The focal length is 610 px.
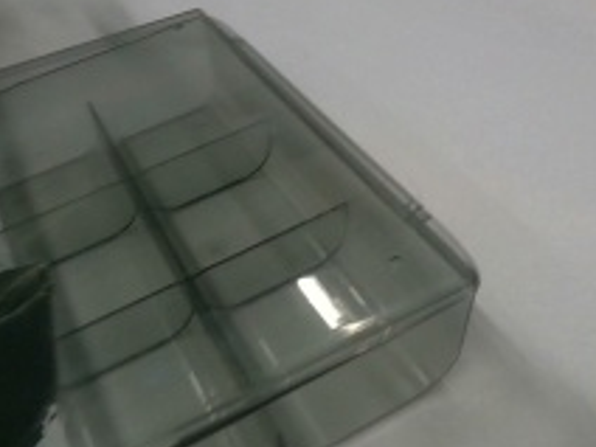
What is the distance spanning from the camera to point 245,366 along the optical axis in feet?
0.647

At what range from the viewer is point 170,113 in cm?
29.6

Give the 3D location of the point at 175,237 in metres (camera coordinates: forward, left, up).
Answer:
(0.241, 0.049, -0.006)

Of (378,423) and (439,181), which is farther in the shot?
(439,181)

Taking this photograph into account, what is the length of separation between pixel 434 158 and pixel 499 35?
10.4 centimetres

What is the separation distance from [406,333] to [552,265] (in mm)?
91

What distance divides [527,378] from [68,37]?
0.319 m

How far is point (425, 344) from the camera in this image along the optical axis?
0.162m

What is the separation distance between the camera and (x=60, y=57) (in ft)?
0.832

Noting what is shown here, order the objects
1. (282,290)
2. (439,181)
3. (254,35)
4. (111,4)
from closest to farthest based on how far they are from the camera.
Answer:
1. (282,290)
2. (439,181)
3. (254,35)
4. (111,4)

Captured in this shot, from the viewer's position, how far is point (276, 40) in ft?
1.117

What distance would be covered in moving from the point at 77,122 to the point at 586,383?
0.738 ft

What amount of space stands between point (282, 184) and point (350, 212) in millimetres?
52

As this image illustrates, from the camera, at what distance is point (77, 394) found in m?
0.195

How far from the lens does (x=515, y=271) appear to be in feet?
0.708

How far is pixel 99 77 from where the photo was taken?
262 mm

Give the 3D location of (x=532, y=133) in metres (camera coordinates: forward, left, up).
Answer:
(0.267, -0.099, 0.038)

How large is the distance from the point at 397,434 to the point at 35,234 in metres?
0.165

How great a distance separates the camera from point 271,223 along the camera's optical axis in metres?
0.242

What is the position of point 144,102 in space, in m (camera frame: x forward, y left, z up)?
(0.284, 0.071, 0.056)

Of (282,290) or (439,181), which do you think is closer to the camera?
(282,290)

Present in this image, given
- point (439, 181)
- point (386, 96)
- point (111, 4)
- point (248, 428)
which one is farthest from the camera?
point (111, 4)
